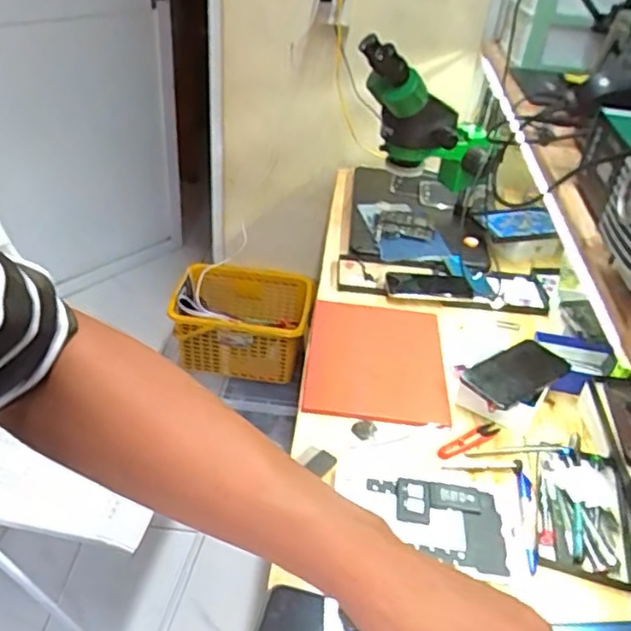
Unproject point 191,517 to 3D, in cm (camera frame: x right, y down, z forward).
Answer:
(-6.6, 10.7, 33.2)

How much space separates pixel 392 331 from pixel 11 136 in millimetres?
1261

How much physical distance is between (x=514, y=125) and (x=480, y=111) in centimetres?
42.4

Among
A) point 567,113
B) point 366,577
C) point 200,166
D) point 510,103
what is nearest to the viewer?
point 366,577

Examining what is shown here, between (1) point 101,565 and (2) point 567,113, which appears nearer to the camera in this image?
(2) point 567,113

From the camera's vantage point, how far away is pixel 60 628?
102.7cm

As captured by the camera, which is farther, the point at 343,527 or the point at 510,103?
the point at 510,103

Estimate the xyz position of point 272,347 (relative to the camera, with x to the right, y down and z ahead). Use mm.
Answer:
(-103, 76, 1496)

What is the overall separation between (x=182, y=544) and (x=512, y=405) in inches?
34.50

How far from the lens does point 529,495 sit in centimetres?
70.6

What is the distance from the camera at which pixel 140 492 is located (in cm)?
34.3

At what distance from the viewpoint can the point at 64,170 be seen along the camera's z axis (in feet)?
6.029

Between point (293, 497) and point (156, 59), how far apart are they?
5.805ft

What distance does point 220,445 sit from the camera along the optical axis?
325 mm

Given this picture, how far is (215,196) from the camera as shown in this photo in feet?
5.100

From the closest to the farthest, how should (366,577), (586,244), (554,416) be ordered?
(366,577)
(586,244)
(554,416)

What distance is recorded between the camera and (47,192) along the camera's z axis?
1838mm

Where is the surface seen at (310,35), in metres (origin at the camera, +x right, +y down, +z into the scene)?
(-0.009, -0.522, 1.174)

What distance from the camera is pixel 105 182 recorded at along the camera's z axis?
1.961 meters

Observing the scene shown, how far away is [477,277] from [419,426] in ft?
1.133

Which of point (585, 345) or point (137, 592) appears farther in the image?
point (137, 592)

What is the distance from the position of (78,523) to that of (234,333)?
0.609 metres

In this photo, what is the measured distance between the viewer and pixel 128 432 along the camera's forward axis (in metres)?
0.325
